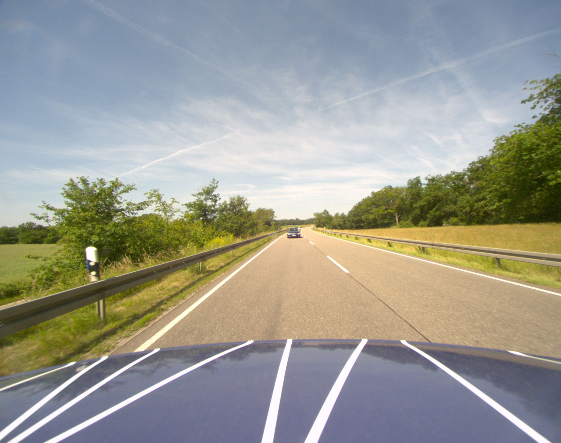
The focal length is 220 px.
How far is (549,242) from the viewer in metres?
21.6

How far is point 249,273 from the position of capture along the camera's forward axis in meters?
8.21

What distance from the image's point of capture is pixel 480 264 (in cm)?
752

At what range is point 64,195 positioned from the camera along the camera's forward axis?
30.4 feet

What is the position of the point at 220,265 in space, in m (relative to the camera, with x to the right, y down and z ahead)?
(-2.64, 1.97, 9.90)

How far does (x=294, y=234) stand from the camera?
31724mm

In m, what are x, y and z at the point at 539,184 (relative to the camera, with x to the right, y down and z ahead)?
(10.84, -1.52, 8.83)

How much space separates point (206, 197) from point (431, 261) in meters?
23.1

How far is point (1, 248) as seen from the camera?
149 feet

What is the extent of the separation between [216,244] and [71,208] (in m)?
9.09

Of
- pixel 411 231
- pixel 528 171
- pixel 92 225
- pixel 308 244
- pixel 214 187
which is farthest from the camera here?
pixel 411 231

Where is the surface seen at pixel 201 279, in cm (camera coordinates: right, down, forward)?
(-253, 190, 721)

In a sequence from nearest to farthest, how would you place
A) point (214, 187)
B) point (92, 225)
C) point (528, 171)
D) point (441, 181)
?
point (528, 171) → point (92, 225) → point (214, 187) → point (441, 181)

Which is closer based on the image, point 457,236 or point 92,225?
point 92,225

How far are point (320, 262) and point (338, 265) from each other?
125 cm

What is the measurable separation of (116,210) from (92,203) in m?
2.61

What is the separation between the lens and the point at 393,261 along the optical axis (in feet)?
32.0

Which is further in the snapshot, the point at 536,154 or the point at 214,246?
the point at 214,246

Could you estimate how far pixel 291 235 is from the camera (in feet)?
98.2

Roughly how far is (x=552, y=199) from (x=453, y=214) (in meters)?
82.0

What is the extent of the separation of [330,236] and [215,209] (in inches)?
658

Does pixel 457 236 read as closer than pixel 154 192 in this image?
No

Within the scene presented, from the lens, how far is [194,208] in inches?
1033
